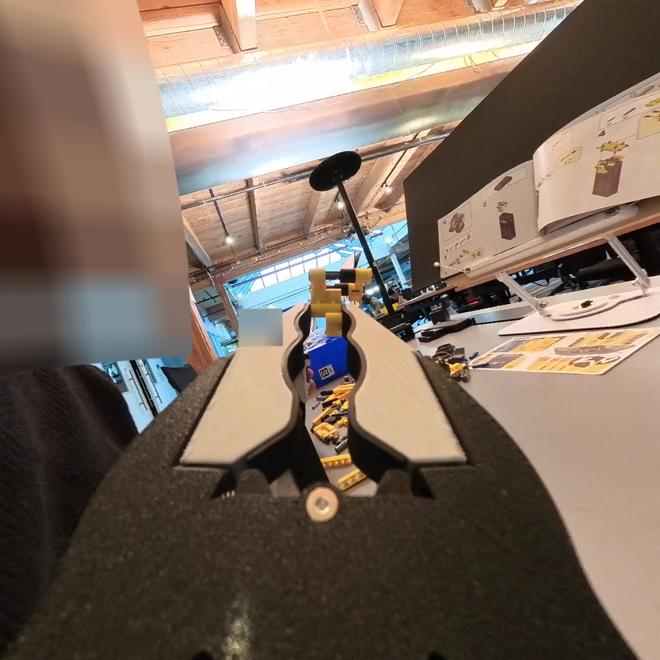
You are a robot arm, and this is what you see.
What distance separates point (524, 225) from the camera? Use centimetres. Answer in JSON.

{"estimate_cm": 41.1}

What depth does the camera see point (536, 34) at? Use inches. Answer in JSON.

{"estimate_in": 101.8}

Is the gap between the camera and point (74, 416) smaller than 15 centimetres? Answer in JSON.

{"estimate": false}

